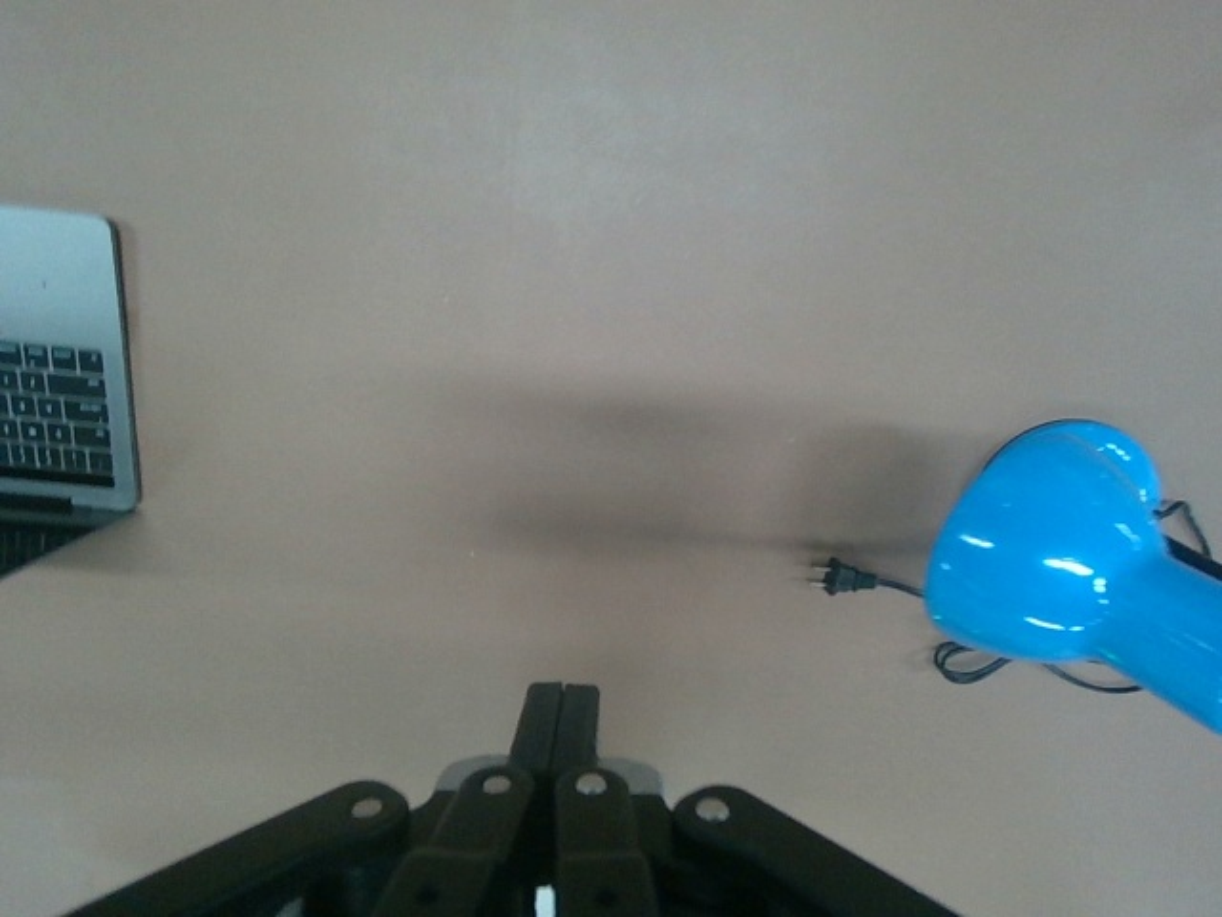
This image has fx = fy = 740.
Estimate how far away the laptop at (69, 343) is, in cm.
51.7
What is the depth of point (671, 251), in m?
0.506
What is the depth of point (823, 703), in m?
0.606
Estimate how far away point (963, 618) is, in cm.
34.3
